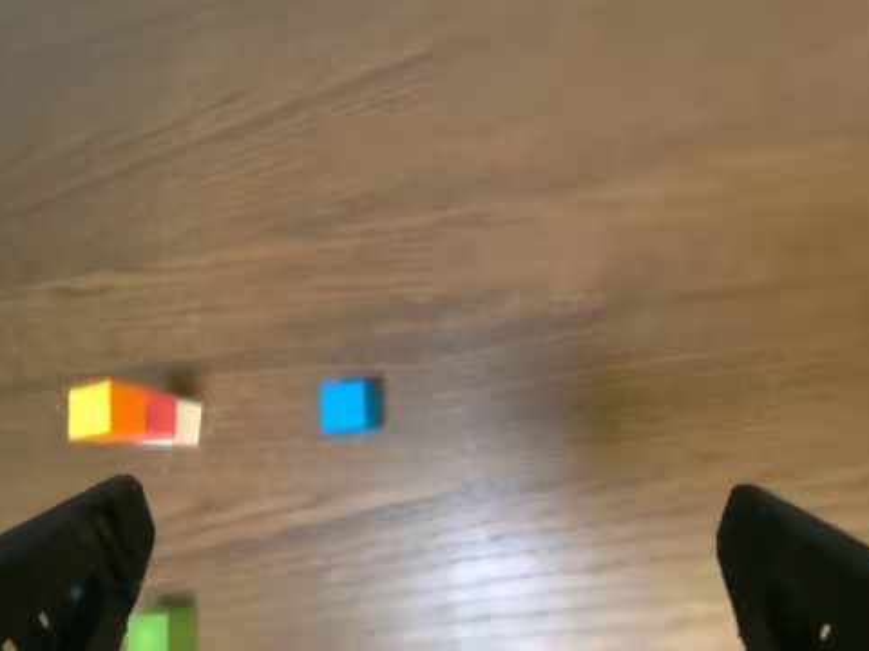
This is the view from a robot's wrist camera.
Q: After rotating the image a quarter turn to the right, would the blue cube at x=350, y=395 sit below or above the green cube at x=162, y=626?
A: below
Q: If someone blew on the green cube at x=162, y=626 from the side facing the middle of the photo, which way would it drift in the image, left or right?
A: left
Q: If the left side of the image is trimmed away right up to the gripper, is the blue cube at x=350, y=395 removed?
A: yes
